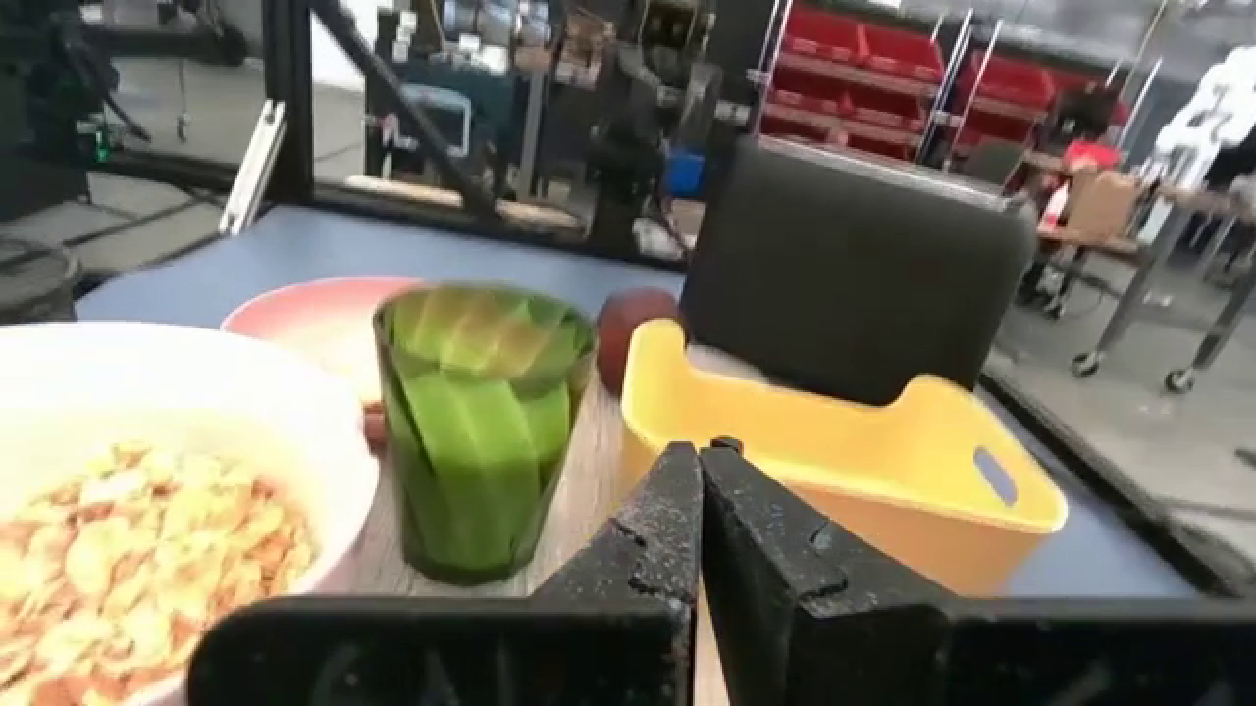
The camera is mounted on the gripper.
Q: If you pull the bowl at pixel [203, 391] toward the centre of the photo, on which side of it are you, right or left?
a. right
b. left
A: a
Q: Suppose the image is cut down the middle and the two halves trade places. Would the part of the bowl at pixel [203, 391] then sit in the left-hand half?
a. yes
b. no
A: b
